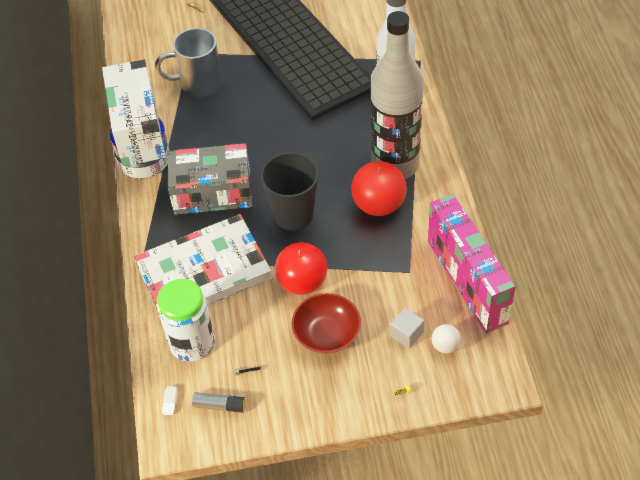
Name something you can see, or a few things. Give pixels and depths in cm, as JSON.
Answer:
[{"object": "box", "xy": [470, 263], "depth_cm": 147.2}, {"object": "ball", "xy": [446, 338], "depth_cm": 147.4}]

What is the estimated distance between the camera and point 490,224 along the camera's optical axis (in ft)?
8.496

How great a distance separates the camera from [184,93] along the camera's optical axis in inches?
71.58

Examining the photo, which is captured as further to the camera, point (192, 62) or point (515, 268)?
point (515, 268)

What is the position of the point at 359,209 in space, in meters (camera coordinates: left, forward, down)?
(-0.061, 1.656, -0.047)

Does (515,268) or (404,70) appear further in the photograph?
(515,268)

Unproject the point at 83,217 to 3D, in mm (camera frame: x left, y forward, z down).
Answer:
(582, 2658, -55)

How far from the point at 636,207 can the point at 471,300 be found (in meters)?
1.219

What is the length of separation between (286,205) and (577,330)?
3.509 ft

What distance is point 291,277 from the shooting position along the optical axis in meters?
1.521

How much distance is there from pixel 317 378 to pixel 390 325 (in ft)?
0.409

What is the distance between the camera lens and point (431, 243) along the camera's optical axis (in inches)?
63.00

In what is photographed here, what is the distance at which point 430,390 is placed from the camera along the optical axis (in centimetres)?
147.0

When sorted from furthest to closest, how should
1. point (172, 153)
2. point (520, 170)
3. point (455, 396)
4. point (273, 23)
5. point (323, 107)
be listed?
point (520, 170) → point (273, 23) → point (323, 107) → point (172, 153) → point (455, 396)

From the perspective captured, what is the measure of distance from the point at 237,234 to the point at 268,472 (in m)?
0.796

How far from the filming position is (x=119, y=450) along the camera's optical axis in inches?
89.94

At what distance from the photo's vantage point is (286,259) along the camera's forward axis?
1.527 m

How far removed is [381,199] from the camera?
1593 mm
